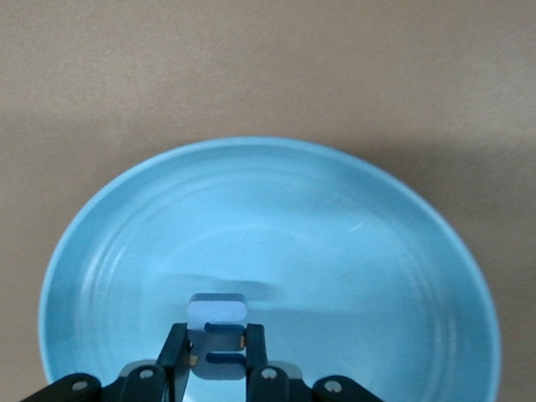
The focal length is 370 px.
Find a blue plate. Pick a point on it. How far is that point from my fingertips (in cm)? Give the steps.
Where the fingertips would meet: pixel (216, 359), depth ≈ 16.4 cm
Blue plate: pixel (365, 291), depth ≈ 17.0 cm
Ahead = object depth − fingertip depth = 17.0 − 16.4 = 0.6 cm
Right of the fingertips ≈ 6.8 cm
Down from the fingertips ≈ -2.9 cm
Distance = √(ahead² + right² + down²) = √(0.6² + 6.8² + (-2.9)²) = 7.4 cm
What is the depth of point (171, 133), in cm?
17.0
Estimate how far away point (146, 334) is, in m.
0.19
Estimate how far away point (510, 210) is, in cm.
15.9
